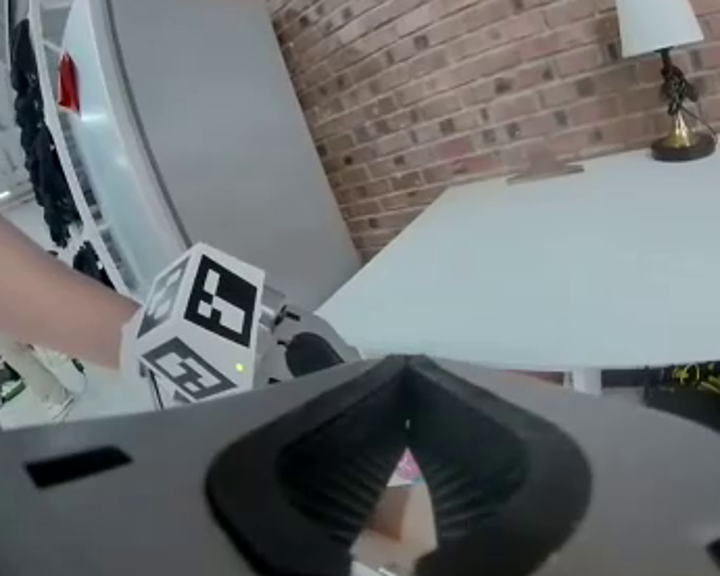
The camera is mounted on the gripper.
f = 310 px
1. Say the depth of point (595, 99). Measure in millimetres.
It's about 489 millimetres away.
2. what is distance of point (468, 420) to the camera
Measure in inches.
Looks like 3.2 inches.
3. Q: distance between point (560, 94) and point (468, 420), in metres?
Looks like 0.767 metres.
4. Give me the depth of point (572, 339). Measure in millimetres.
The depth is 245 millimetres.
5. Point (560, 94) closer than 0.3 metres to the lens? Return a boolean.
False
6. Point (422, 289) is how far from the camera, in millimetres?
About 430 millimetres.
